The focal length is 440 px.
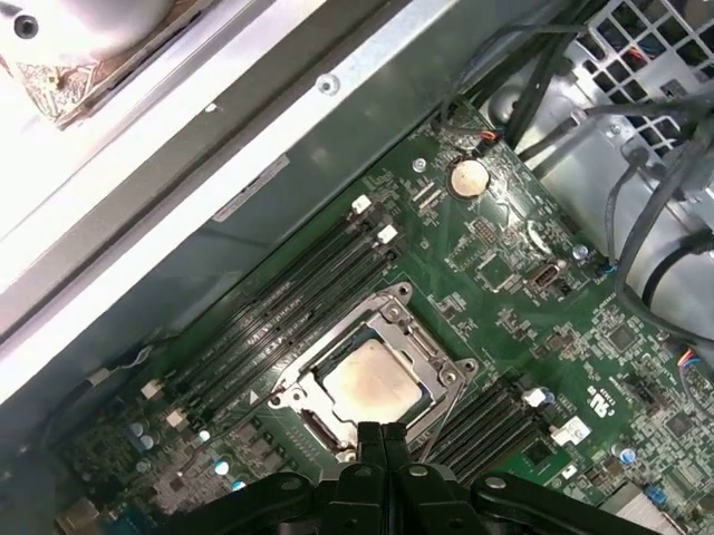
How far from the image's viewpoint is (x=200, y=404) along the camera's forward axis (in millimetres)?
243

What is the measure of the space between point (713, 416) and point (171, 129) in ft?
1.143

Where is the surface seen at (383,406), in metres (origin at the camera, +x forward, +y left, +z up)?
(0.238, -0.016, -0.072)

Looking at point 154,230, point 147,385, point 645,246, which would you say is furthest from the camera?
point 645,246

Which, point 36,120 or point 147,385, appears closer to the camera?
point 147,385

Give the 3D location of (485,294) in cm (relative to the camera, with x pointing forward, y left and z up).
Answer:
(24.4, -7.3, -1.2)

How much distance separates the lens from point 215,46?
0.269 meters

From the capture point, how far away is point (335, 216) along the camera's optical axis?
243 mm

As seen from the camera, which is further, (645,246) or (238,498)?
(645,246)

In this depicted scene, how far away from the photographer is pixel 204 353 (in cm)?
24.6

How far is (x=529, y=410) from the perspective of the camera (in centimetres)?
23.5

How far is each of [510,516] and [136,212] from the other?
110mm

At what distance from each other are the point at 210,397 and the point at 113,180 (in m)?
0.146

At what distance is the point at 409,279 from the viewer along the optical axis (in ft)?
0.803

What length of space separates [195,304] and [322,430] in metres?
0.096

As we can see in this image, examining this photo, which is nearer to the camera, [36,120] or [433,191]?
[433,191]

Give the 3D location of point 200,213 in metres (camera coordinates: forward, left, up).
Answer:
(0.097, 0.034, 0.013)

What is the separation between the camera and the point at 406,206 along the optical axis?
244mm

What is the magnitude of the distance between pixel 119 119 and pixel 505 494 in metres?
0.285

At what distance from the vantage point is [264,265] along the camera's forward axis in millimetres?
245

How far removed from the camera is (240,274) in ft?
0.780

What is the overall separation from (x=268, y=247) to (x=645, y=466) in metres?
0.240

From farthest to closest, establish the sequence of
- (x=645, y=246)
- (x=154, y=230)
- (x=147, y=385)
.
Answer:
(x=645, y=246)
(x=147, y=385)
(x=154, y=230)
